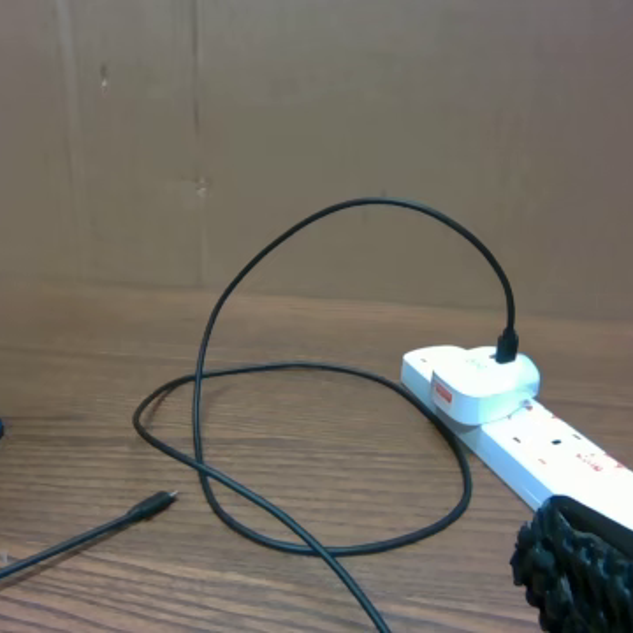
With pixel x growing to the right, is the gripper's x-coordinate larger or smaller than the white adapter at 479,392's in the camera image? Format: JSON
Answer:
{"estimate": "smaller"}
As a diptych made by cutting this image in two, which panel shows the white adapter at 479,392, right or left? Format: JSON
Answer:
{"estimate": "right"}
